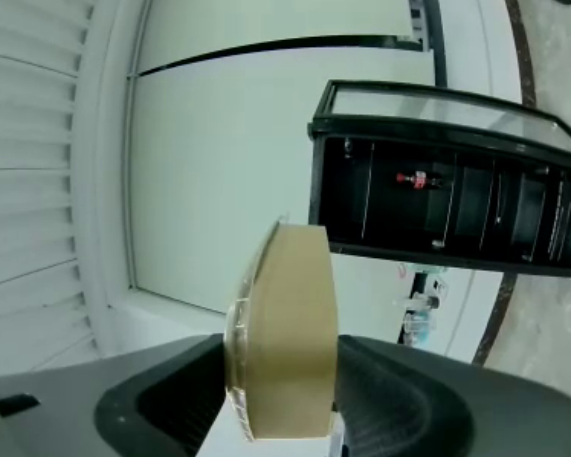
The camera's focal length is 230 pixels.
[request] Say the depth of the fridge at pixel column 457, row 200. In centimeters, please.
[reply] 84cm
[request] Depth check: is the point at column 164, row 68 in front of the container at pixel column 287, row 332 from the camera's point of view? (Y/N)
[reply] N
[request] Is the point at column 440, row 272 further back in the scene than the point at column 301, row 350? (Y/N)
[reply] Y
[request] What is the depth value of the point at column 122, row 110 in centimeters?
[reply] 154cm
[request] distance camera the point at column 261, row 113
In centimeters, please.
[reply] 128cm
